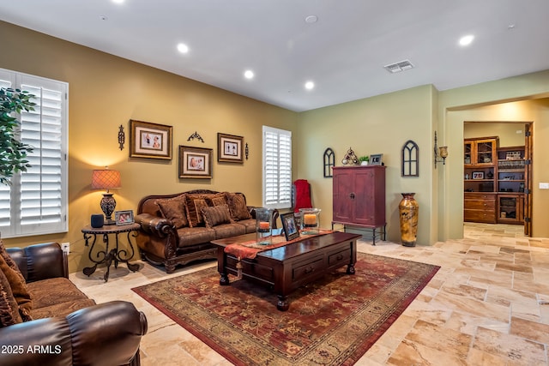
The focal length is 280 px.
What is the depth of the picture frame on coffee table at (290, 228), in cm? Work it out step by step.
Endpoints: (285, 213), (293, 239)
Real size ≈ 32.3 cm
Apparent size = √((293 - 285)² + (239 - 213)²) = 27 px
Depth = focal length × real size / apparent size = 280 × 32.3 / 27 = 335.0 cm
